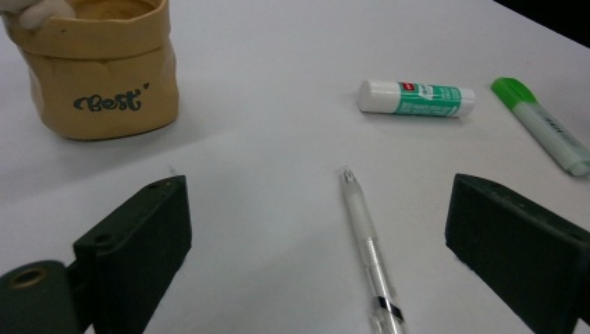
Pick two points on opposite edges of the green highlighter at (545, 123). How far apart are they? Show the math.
Real size ≈ 2.5 cm
Edges: (533, 136), (553, 116)
Apparent size = √((553 − 533)² + (136 − 116)²) = 28 px
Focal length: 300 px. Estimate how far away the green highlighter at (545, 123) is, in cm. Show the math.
Distance = focal length × real size / apparent size = 300 × 2.5 / 28 = 26.8 cm
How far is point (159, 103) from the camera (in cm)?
18.6
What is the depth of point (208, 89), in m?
0.24
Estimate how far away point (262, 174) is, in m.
0.20
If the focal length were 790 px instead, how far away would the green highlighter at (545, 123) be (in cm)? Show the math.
Distance = focal length × real size / apparent size = 790 × 2.5 / 28 = 70.5 cm
